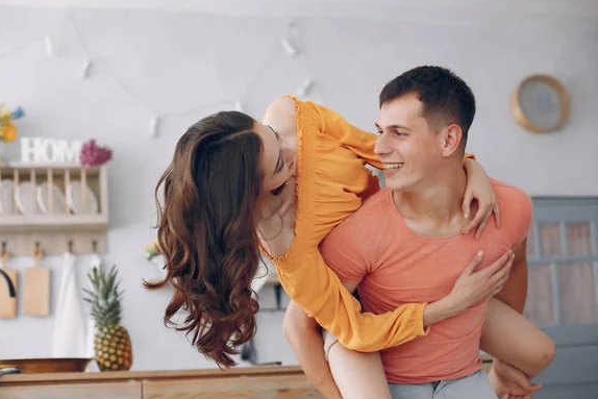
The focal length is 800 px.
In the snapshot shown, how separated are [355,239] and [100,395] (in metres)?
1.28

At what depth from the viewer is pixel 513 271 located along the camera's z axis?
2.21 m

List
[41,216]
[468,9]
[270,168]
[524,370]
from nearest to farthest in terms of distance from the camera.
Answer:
[270,168], [524,370], [41,216], [468,9]

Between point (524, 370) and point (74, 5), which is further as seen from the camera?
point (74, 5)

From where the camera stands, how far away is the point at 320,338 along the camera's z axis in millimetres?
2113

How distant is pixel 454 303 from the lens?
189cm

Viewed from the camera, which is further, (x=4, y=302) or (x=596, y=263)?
(x=596, y=263)

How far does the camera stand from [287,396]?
9.15 feet

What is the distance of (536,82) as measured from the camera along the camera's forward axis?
17.0ft

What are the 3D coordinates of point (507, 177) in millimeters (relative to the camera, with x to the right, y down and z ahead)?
(1310, -137, 5048)

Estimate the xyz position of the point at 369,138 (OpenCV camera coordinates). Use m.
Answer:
(0.18, -0.16, 2.07)

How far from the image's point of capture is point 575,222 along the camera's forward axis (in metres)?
5.16

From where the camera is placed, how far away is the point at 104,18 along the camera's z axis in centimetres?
467

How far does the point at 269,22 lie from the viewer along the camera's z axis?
16.0ft

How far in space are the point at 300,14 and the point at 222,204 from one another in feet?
11.2

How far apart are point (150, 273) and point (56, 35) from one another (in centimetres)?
147

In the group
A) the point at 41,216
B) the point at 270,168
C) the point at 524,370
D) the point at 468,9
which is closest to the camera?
the point at 270,168

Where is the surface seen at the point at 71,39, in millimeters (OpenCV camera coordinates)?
(-1308, -922, 4612)

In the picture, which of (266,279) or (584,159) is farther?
(584,159)

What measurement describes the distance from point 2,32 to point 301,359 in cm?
328

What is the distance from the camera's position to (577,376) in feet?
16.4

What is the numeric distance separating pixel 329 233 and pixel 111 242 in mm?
2787

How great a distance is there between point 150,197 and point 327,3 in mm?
1614
